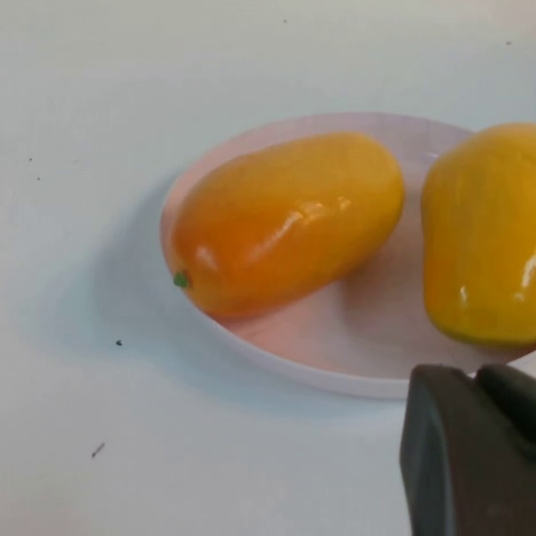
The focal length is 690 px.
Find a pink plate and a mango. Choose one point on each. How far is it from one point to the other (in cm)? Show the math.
Pink plate: at (353, 338), depth ≈ 28.3 cm
Mango: at (289, 215), depth ≈ 26.1 cm
Difference in the image plane ≈ 5.7 cm
Depth difference = 28.3 - 26.1 = 2.2 cm
Total distance = √(difference in the image plane² + depth difference²) = √(5.7² + 2.2²) = 6.1 cm
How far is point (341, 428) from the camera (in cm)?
25.4
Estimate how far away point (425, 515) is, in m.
0.10
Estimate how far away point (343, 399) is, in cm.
26.4
